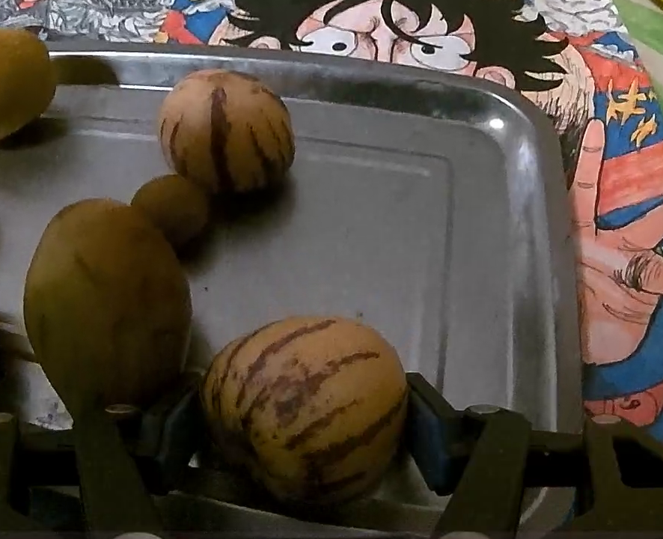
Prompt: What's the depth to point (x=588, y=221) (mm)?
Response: approx. 206 mm

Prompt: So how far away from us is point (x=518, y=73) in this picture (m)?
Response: approx. 0.263 m

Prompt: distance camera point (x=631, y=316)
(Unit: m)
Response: approx. 0.178 m

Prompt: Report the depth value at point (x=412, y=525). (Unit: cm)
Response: approx. 15.0 cm

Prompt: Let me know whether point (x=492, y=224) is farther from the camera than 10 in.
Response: no

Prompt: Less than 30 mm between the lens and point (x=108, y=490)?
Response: no

